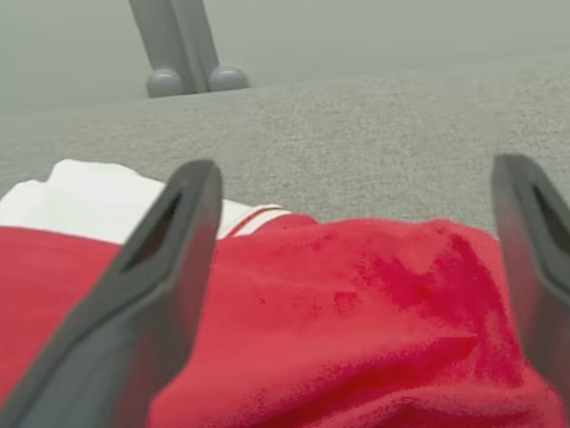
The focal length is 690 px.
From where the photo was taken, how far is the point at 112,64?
72.7 centimetres

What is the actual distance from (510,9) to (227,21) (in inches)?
10.94

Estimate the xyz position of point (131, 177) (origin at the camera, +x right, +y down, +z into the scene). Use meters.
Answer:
(-0.069, -0.017, 0.318)

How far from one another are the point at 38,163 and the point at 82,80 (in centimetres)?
41.4

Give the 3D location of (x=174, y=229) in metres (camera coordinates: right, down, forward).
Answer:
(-0.014, 0.002, 0.094)

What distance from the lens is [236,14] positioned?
26.15 inches

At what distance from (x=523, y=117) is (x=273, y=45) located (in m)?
0.408

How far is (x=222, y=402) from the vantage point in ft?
0.457

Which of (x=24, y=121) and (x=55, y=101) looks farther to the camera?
(x=55, y=101)

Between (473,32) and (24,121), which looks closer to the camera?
(24,121)

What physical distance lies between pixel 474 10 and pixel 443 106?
347 millimetres

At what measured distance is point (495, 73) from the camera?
36.2 cm

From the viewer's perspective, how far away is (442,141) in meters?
0.309

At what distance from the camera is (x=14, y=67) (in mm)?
737

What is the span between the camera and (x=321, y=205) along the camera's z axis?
28.3cm

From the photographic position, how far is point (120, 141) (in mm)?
362

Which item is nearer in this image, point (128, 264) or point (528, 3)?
point (128, 264)
